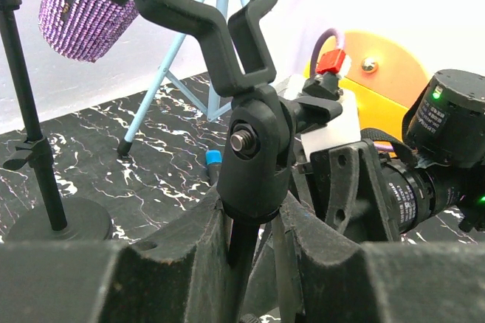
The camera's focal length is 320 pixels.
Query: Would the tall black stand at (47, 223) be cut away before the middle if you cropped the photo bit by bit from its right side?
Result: no
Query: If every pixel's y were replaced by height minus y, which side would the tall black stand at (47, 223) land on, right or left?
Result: left
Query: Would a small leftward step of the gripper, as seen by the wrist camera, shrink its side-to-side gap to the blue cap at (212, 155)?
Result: yes
